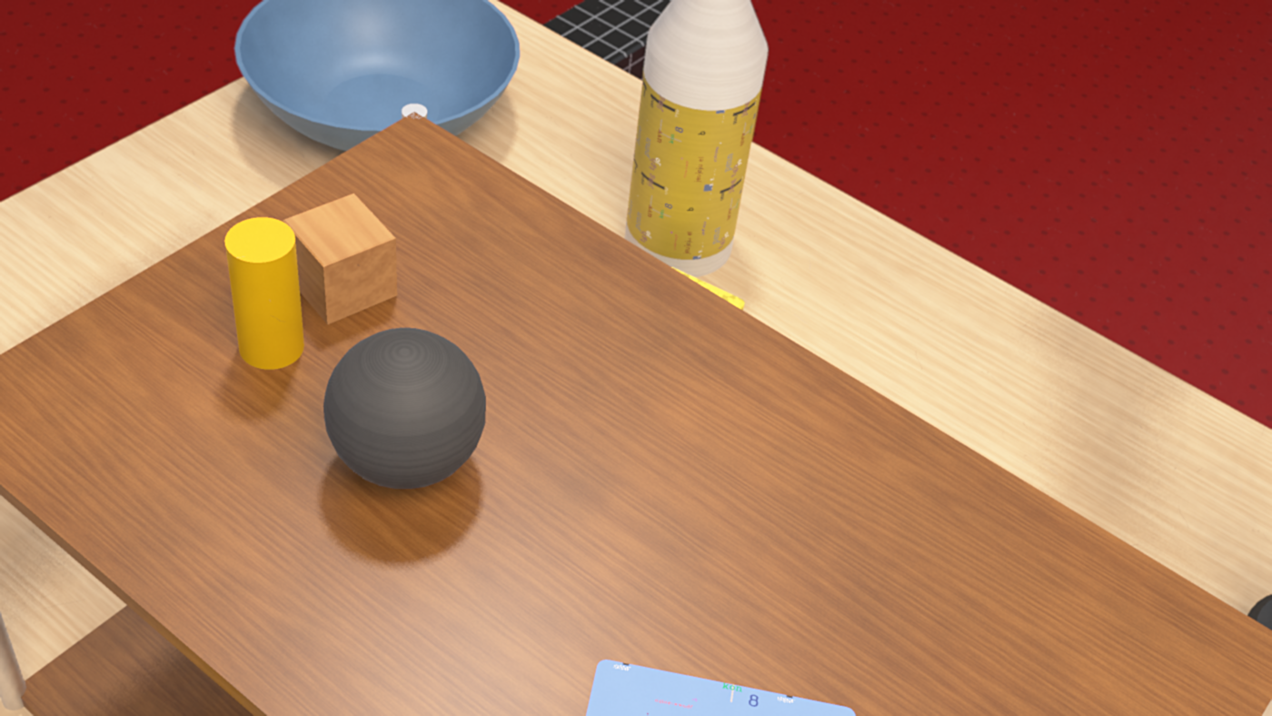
From the viewpoint of this photo, the cylinder at column 265, row 292 is 556 millimetres away.
The z-distance from the camera to the block at column 343, row 258 is 586 millimetres.
The camera depth at the bowl at column 376, row 63 is 1052 millimetres.
The actual distance between point column 65, row 700 and the block at column 343, row 258 is close to 260 millimetres.
The depth of point column 65, row 700 is 687 millimetres.
The image puts the ball at column 404, row 408 at a depth of 510 millimetres.
The distance between the camera and point column 344, row 70 comes out to 1043 millimetres.
Point column 334, row 558 is at a depth of 525 millimetres.
